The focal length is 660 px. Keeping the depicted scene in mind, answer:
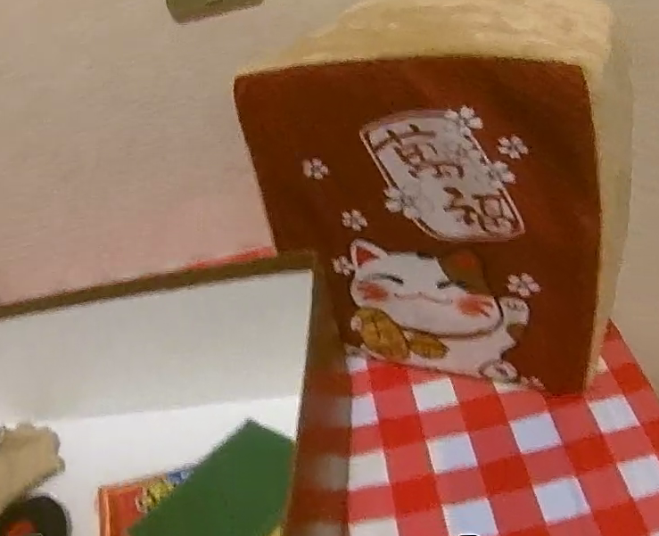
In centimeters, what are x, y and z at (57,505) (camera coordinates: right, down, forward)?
(-18.4, 15.8, 40.5)

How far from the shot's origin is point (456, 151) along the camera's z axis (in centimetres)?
36.6

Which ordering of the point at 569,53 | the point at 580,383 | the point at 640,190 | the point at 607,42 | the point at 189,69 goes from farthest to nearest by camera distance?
the point at 640,190
the point at 189,69
the point at 580,383
the point at 607,42
the point at 569,53

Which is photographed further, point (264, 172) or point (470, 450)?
point (264, 172)

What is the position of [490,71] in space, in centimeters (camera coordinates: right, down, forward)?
(8.5, -10.4, 33.4)

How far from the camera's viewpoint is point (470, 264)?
1.334ft

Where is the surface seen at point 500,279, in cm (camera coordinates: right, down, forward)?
(10.5, 0.5, 40.0)

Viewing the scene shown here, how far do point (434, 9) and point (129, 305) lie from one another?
28.6 cm

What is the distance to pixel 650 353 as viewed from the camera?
780mm

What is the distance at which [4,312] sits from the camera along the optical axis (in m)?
0.45

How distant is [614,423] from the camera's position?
0.39 metres

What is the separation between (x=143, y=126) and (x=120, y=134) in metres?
0.02

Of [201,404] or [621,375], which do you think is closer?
[621,375]

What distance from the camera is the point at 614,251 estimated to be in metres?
0.41

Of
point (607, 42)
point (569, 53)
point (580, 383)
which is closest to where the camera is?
point (569, 53)

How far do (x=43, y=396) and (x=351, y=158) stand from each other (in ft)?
0.99

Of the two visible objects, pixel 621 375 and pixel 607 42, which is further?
pixel 621 375

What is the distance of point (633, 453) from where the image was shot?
0.37 metres

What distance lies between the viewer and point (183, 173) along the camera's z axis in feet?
2.10

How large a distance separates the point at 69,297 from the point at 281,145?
0.18 meters

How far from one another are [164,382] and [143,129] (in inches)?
10.55

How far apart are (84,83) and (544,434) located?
0.50 meters

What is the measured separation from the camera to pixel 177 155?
0.63m
